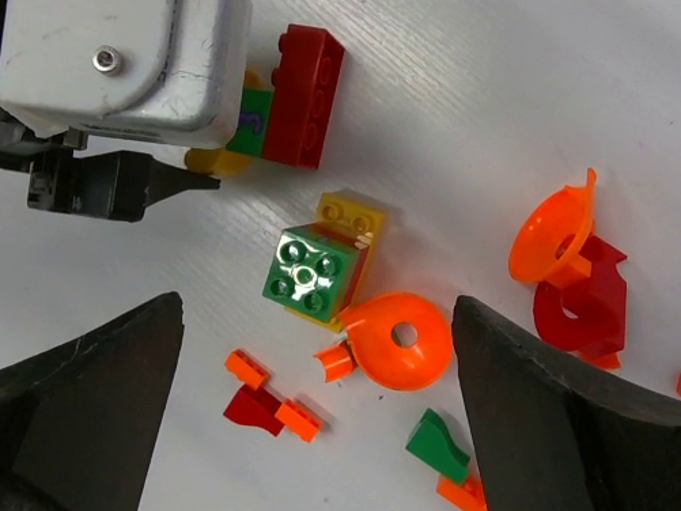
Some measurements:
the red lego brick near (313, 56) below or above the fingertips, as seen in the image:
above
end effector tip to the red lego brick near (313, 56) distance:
5.6 in
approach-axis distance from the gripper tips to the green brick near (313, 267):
2.1 in
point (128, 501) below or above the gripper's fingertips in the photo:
below
